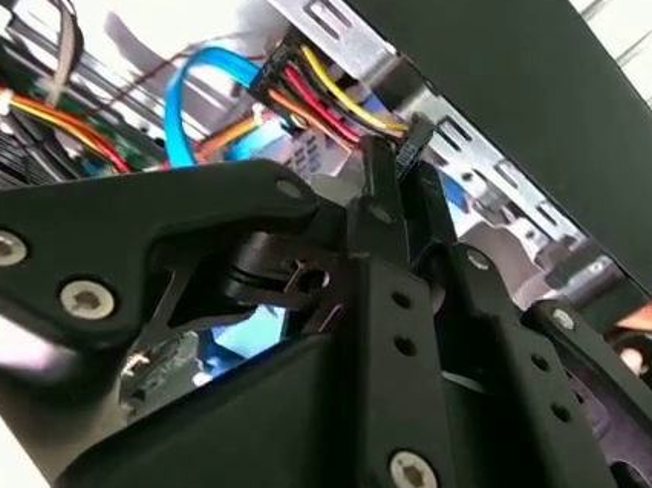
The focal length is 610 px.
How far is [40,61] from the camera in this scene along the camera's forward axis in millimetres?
302

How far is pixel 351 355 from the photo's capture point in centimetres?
8.3

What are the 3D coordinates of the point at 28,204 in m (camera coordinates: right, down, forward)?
(-0.039, -0.005, 0.079)

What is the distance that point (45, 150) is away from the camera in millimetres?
251

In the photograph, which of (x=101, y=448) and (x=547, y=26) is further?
(x=547, y=26)

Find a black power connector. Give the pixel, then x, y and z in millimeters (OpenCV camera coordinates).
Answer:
(415, 138), at (23, -28, 156)

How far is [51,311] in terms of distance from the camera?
69mm

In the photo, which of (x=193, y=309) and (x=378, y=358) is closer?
(x=378, y=358)

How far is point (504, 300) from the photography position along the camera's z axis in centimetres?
11.8

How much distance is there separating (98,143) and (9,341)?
188 mm

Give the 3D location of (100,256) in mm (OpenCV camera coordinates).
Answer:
(-29, 2, 78)

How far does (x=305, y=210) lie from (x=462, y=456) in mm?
54

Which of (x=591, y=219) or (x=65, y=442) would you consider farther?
(x=591, y=219)

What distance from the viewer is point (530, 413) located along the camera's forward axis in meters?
0.083

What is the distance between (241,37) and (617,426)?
0.858 feet

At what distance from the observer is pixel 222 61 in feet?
0.636

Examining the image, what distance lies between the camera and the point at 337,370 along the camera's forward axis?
0.084 meters

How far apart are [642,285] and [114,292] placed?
0.183 meters
